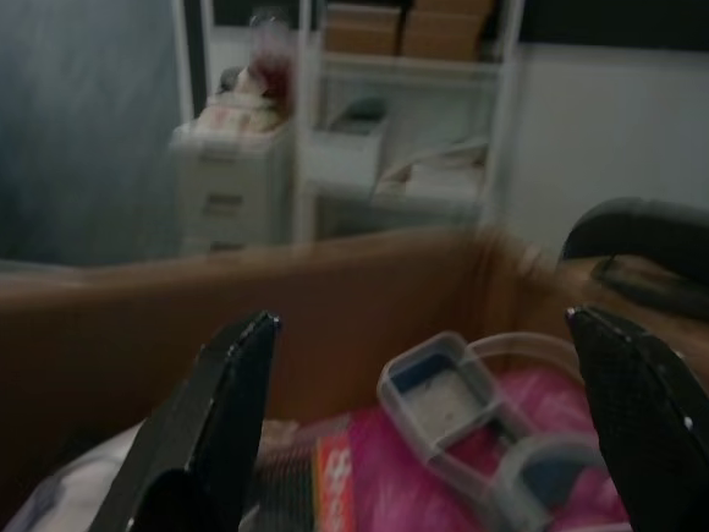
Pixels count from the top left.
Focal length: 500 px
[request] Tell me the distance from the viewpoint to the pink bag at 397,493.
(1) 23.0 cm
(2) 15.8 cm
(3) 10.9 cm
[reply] 1
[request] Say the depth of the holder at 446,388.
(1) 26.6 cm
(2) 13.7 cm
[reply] 1
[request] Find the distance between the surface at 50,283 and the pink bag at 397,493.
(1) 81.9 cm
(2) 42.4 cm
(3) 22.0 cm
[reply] 3
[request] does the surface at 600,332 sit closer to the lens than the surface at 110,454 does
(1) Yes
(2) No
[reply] 1
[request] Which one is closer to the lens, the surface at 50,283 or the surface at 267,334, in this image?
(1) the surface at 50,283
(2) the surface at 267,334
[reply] 2
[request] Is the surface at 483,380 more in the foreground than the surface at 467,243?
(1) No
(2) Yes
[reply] 2
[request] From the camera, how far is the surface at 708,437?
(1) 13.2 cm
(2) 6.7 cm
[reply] 2
